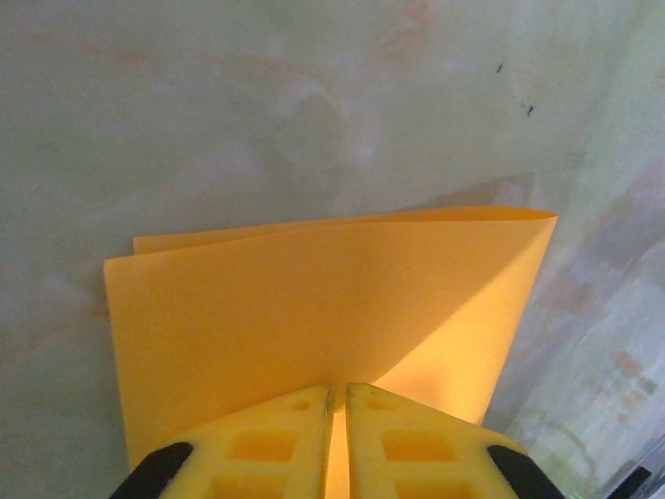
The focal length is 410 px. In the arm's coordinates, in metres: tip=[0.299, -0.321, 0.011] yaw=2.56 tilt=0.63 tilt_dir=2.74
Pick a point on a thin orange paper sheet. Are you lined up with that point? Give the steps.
Thin orange paper sheet: pixel (405, 301)
Going straight down, the gripper lands at: (337, 376)
Error right in the image ≈ 0.014 m
Error up in the image ≈ 0.019 m
Image right, in the arm's axes = (cos(yaw), sin(yaw)) = (cos(2.56), sin(2.56)) = (-0.836, 0.549)
Image up, in the arm's axes = (-sin(yaw), cos(yaw)) = (-0.549, -0.836)
Move = error right × image right + error up × image up = 0.014 × (-0.836, 0.549) + 0.019 × (-0.549, -0.836) = (-0.022, -0.008) m
Target = tip + move = (0.299, -0.321) + (-0.022, -0.008) = (0.277, -0.329) m
Distance to move = √((-0.022)² + (-0.008)²) = 0.023 m
Lined up (within 0.02 m)? 0.023 ≥ 0.02, so no
